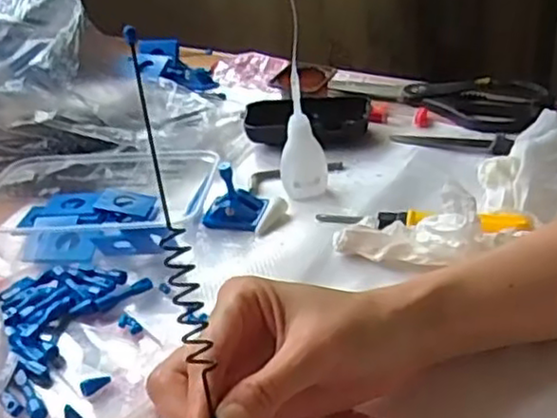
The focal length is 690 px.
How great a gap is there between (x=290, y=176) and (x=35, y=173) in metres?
0.208

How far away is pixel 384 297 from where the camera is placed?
1.105 ft

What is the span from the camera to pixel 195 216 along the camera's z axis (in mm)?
520

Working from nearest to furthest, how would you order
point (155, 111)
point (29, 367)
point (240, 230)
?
1. point (29, 367)
2. point (240, 230)
3. point (155, 111)

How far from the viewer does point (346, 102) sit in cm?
62.1

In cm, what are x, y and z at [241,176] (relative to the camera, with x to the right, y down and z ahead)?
(-3.2, -2.8, 59.8)

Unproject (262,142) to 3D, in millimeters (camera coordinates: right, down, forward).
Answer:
(-14, -58, 600)

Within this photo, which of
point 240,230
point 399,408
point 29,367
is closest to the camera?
point 399,408

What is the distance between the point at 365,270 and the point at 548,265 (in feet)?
0.428

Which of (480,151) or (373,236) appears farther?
(480,151)

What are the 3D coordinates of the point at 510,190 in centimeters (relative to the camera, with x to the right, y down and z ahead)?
(16.5, -1.3, 48.4)

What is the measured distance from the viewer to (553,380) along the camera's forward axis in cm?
35.8

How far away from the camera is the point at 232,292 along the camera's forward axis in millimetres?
323

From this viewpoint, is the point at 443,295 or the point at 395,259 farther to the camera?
the point at 395,259

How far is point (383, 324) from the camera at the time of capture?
1.054 ft

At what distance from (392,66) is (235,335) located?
2251mm

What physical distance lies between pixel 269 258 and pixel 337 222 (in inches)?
2.26

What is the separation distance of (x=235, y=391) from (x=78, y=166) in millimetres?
322

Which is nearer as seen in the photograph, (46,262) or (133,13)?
(46,262)

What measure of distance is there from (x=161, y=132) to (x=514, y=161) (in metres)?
0.275

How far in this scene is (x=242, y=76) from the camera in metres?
0.743

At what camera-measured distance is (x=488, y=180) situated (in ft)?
1.634

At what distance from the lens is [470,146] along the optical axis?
0.574 m
